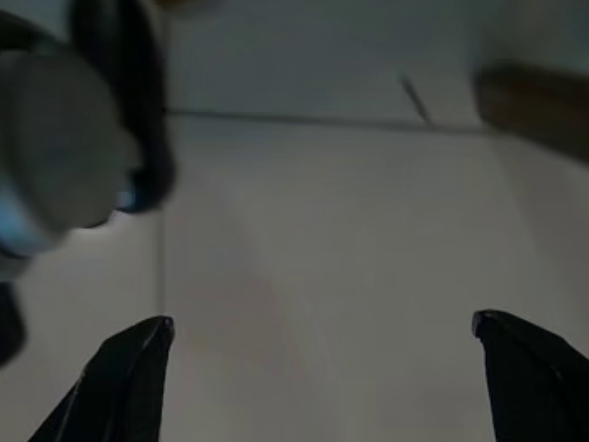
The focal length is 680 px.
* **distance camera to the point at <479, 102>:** 23.5 in.
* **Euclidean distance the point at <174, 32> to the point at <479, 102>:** 10.6 in.
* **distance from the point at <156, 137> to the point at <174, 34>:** 3.4 in.
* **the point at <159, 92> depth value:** 21.8 in.
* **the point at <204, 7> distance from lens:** 21.6 in.
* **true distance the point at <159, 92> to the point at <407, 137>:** 8.7 in.
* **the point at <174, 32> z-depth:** 21.8 in.
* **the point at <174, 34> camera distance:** 21.8 in.
